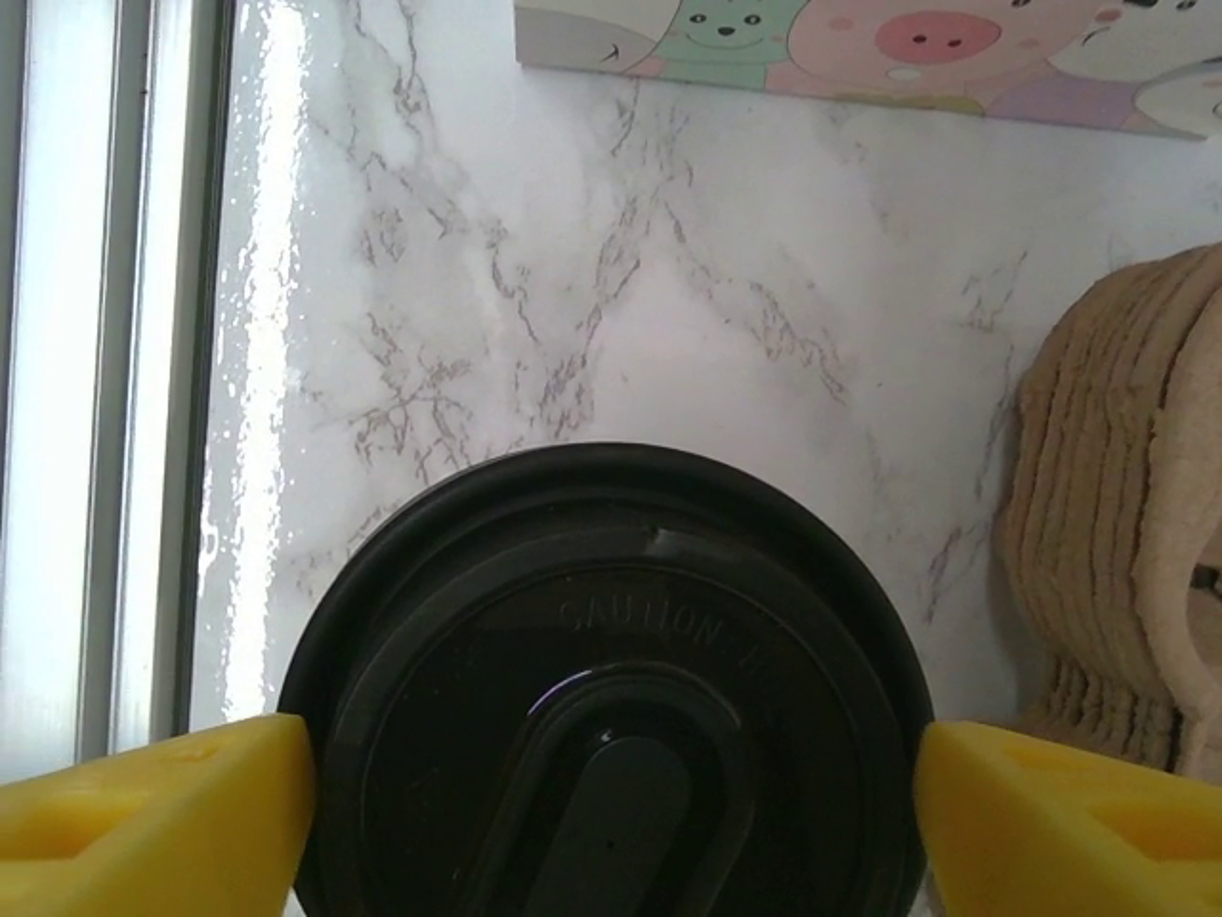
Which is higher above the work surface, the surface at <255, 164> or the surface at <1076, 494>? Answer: The surface at <1076, 494>
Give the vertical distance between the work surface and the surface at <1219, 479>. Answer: About 83 millimeters
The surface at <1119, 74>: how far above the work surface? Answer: About 27 millimeters
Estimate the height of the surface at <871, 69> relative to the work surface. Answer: About 18 millimeters
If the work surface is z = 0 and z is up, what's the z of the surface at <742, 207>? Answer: About 0 millimeters
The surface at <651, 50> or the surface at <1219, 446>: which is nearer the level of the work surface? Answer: The surface at <651, 50>
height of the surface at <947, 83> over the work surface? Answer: About 15 millimeters
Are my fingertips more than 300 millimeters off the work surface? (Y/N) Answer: N
